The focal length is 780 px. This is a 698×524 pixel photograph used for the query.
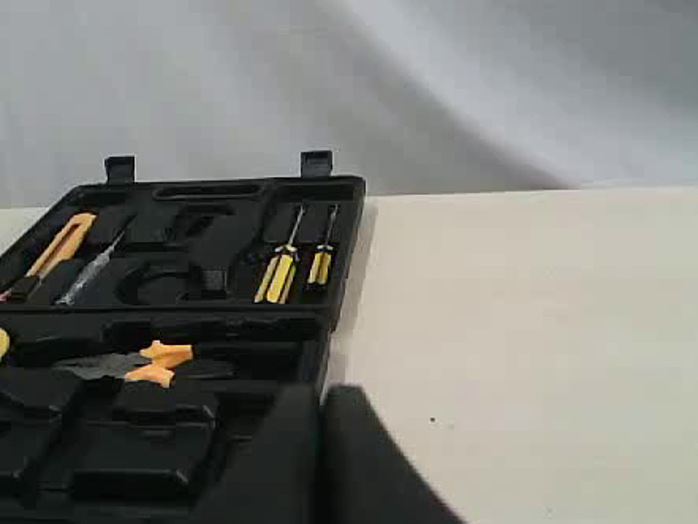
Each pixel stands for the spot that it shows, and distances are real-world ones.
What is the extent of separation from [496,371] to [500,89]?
15.91 inches

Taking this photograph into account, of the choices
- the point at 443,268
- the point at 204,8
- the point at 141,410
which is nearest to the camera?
the point at 141,410

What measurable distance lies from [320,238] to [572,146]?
340mm

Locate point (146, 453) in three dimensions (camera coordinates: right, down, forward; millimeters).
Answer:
(-103, 97, 394)

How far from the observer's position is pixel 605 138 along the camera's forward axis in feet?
2.633

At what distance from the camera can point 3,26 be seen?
87.0 cm

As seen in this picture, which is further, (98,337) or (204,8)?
(204,8)

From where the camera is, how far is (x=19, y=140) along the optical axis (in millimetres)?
948

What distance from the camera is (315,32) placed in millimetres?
796

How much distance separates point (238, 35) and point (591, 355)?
0.520 m

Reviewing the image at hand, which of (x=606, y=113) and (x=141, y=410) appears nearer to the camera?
(x=141, y=410)

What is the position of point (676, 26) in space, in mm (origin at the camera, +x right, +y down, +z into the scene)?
(300, -217, 739)

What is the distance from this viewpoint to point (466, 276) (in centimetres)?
57.4

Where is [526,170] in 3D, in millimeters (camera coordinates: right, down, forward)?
(183, -96, 822)

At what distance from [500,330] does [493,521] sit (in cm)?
16.0

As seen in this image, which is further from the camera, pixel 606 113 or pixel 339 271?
pixel 606 113

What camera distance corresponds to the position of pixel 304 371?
0.441 meters

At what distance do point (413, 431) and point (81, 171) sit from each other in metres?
0.671

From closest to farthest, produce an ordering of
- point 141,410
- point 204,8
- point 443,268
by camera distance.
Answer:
point 141,410 → point 443,268 → point 204,8

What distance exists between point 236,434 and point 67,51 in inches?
24.28

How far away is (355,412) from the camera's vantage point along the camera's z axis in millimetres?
106

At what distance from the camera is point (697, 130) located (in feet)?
2.586

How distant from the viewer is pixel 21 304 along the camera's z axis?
0.524 meters
